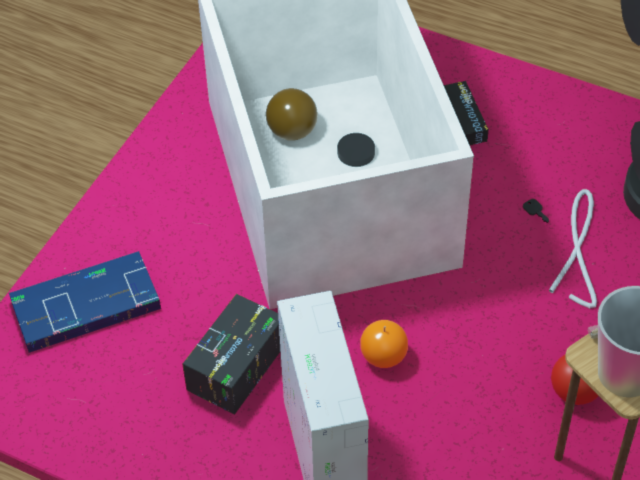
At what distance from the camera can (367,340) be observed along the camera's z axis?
1.819 metres

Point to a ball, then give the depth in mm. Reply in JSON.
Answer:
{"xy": [291, 114], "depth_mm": 2031}

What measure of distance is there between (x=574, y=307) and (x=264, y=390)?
414 millimetres

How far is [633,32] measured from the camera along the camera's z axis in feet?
6.832

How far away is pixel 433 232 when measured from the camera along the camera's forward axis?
1871 mm

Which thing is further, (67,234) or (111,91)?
(111,91)

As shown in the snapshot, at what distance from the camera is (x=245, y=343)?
70.98 inches

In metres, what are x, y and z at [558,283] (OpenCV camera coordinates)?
(0.309, 0.056, 1.922)

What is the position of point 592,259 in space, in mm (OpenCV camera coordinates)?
(359, 26, 1951)

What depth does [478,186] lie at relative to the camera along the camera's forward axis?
6.666 ft

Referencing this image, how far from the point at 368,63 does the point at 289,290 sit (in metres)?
0.421

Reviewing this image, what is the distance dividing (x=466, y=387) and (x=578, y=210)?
32.8 cm

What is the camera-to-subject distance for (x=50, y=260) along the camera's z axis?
6.442 ft

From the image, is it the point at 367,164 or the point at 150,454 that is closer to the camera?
the point at 150,454

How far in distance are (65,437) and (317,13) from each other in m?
0.675

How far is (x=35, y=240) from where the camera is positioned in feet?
9.909

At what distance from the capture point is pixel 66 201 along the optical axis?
3.083m

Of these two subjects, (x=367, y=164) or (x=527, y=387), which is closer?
(x=527, y=387)
